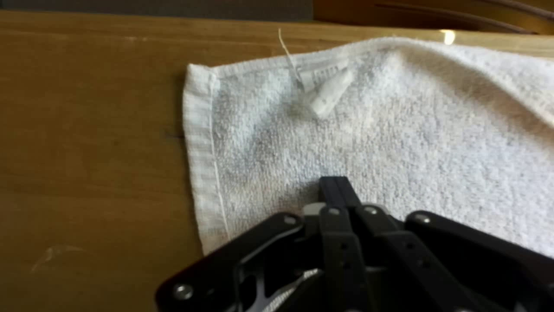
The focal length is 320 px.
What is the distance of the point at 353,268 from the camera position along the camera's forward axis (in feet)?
0.288

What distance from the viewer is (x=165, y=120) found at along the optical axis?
177mm

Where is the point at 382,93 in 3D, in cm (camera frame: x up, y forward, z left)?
(3.5, 17.0, -5.5)

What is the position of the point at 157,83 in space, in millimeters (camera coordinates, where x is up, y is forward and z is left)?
(41, 175, 67)

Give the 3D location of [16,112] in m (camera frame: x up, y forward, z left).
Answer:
(0.026, 0.179, 0.148)

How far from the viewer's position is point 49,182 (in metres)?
0.182

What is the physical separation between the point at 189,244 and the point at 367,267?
11.5cm

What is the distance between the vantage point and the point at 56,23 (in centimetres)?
17.4

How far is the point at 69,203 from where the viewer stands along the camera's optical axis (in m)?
0.183

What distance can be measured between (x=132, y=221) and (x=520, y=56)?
0.753ft

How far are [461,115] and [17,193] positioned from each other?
9.97 inches

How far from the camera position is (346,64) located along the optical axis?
17.0 cm

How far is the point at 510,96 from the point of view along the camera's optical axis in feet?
0.547

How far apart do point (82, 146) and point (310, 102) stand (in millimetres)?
130

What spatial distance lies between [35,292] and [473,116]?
0.269 m

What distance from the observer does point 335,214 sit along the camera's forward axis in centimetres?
12.5

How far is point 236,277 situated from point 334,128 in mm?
103

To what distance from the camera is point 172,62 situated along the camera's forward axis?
0.569 ft
